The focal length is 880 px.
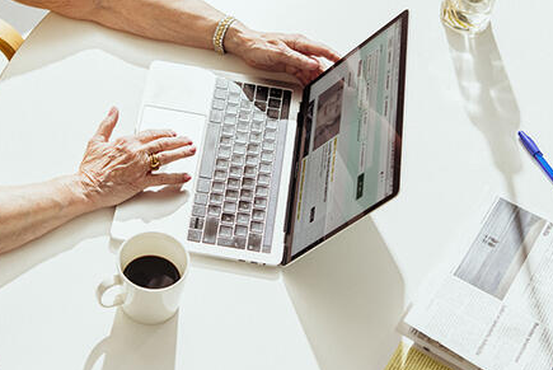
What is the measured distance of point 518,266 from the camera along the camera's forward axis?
1230 mm

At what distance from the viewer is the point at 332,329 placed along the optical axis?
1156 millimetres

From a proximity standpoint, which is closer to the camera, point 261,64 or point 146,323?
point 146,323

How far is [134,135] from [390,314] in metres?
0.45

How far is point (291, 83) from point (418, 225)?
330mm

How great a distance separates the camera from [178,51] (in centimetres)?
146

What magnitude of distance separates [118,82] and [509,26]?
688 mm

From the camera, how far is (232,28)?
1.43 meters

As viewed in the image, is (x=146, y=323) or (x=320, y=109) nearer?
(x=146, y=323)

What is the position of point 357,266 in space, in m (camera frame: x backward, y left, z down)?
(-1.22, -0.11, 0.11)

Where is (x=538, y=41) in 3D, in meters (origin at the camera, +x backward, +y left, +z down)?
(-1.54, -0.45, -0.25)

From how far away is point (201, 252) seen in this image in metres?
1.20

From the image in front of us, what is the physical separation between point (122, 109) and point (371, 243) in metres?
0.43

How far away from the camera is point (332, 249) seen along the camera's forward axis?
1233 mm

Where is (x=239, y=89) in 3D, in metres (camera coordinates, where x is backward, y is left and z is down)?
(-1.41, 0.06, -0.15)

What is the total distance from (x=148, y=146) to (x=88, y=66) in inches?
9.4

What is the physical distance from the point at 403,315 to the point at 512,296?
0.48ft

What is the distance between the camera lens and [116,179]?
122cm

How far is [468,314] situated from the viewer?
1172 millimetres

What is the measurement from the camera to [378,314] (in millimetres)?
1180
